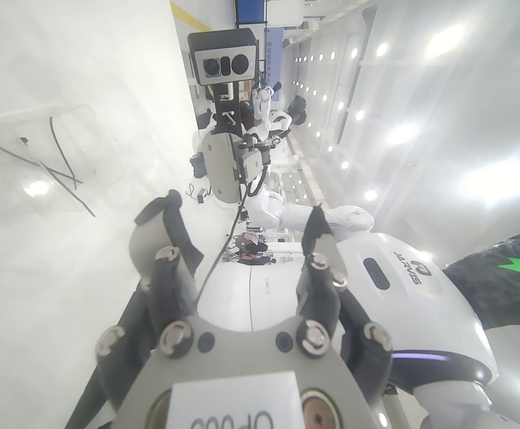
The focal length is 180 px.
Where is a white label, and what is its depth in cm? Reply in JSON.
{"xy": [266, 401], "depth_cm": 4.5}
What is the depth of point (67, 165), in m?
0.232
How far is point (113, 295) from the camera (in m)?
0.301
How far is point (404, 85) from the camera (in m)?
3.629
